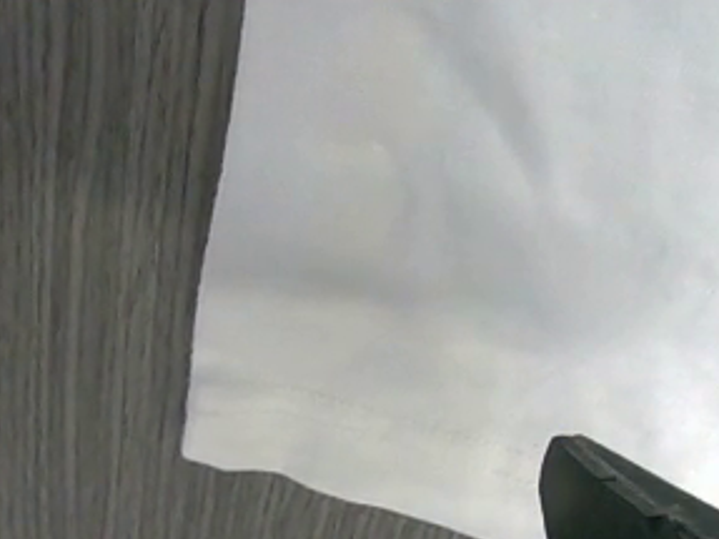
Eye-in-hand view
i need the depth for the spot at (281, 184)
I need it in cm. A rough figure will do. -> 16 cm.
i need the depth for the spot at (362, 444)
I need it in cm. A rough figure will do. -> 19 cm.
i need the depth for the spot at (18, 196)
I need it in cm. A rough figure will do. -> 17 cm.
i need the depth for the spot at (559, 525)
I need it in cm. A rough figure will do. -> 14 cm.
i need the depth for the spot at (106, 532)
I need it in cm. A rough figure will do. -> 22 cm.
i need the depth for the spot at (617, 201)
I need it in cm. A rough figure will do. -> 16 cm.
